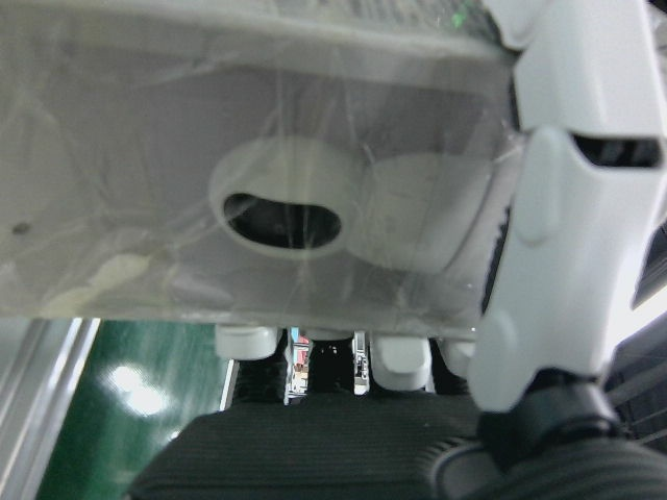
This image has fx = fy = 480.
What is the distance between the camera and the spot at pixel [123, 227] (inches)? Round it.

6in.

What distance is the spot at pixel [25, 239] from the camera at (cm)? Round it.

16cm.

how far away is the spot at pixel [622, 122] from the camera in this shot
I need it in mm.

98mm.

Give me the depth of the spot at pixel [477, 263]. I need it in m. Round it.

0.18m.

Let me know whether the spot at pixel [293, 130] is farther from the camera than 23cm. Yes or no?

No.

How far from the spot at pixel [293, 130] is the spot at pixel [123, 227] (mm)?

69mm.

